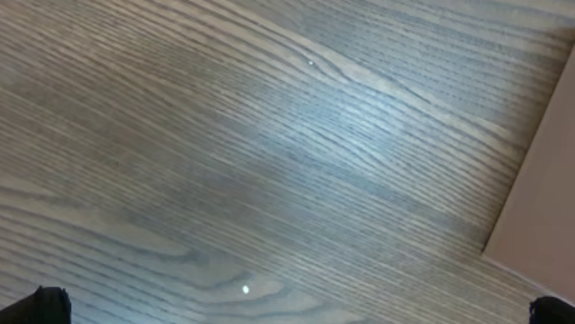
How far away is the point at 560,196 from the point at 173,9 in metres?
0.273

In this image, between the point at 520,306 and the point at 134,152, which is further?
the point at 520,306

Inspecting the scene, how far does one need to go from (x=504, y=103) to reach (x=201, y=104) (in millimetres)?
214

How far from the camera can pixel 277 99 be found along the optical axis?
1.026 feet

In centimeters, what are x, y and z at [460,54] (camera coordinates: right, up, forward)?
(12.3, 7.6, 32.2)

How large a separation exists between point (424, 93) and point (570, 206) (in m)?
0.116

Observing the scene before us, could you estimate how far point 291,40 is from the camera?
0.311m

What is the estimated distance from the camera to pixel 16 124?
0.299m

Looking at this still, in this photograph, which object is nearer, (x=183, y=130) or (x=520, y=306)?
(x=183, y=130)

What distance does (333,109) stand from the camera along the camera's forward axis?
317 mm

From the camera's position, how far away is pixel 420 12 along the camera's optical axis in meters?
0.318

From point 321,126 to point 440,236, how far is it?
0.117 meters

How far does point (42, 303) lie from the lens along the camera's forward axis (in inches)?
3.44

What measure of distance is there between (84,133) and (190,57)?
8.4 cm

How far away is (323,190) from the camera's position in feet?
1.051

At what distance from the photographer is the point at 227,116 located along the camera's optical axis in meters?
0.311

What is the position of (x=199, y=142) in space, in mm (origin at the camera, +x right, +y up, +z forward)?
(-59, 13, 310)

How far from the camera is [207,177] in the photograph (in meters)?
0.312

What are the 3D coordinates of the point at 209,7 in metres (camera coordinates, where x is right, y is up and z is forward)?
(-0.052, 0.102, 0.304)

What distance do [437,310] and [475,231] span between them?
63 mm
